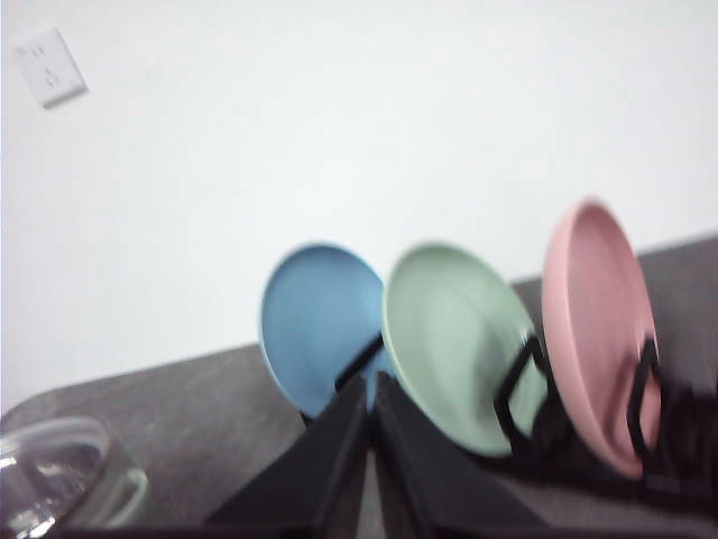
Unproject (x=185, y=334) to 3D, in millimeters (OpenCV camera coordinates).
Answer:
(-333, 120, 926)

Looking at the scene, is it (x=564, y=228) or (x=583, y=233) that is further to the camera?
(x=583, y=233)

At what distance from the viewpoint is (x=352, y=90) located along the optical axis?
0.72 metres

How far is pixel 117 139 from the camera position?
0.81 meters

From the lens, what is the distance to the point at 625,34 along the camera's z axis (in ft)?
2.10

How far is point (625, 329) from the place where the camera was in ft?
1.49

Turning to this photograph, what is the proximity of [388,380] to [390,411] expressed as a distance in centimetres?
1.9

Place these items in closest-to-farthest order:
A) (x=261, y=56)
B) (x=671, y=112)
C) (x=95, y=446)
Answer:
(x=95, y=446) < (x=671, y=112) < (x=261, y=56)

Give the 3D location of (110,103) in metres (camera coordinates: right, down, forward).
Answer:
(-0.401, -0.255, 0.792)

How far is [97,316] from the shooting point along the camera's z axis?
0.94m

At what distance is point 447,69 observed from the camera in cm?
69.1

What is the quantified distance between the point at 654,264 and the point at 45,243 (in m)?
0.98

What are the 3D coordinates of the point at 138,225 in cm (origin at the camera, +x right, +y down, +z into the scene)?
(-38.9, -7.3, 86.3)

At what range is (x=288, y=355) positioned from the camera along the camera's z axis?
53.2 cm

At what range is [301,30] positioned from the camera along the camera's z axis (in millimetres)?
707

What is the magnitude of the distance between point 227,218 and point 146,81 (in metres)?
0.23

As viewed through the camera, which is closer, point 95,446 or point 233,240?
point 95,446

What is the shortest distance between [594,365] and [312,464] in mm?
366

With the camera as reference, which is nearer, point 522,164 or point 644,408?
point 644,408

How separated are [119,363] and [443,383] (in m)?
0.76

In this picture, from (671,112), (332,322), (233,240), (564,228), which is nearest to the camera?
(564,228)

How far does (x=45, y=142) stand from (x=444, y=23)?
66.0cm

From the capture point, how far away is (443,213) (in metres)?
0.77
